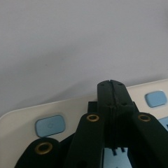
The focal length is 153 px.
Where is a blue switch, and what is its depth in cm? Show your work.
Pixel: (50, 125)
Edges: (35, 129), (65, 122)
Span in pixels = sqrt((65 - 35)^2 + (129 - 122)^2) = 31 px
True span ≈ 1.9 cm
Distance = focal length * true span / span in pixels = 153 * 1.9 / 31 = 9.4 cm
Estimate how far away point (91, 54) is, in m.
0.165
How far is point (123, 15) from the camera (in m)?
0.201
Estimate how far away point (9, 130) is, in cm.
9.2
